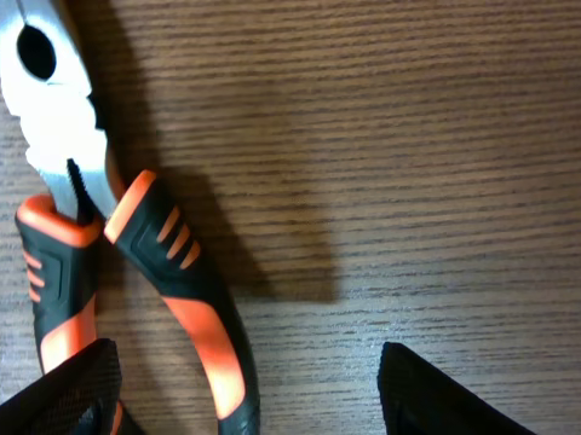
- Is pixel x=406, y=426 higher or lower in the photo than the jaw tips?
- Lower
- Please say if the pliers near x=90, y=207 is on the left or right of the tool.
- Left
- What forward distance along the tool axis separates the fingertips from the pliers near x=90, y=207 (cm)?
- 1.4 centimeters
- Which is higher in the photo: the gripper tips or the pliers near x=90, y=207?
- The pliers near x=90, y=207
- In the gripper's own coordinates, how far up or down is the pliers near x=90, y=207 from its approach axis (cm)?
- Up: 3.4 centimeters
